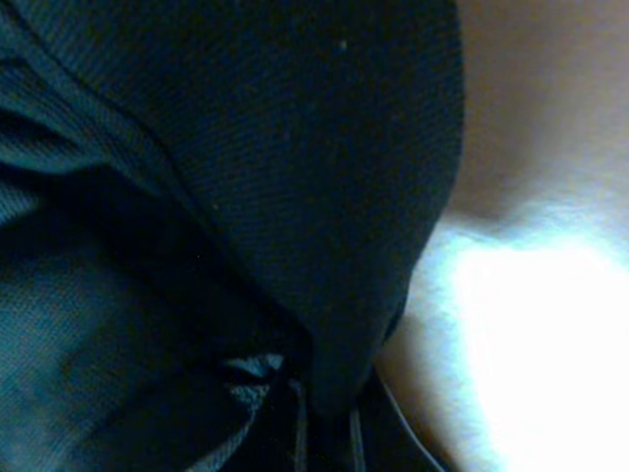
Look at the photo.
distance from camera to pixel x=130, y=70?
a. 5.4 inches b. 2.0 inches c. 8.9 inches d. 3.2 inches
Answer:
d.
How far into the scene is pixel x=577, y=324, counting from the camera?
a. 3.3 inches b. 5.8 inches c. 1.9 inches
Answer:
a.
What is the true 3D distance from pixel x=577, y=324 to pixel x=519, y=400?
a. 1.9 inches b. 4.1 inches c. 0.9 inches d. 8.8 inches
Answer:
c.
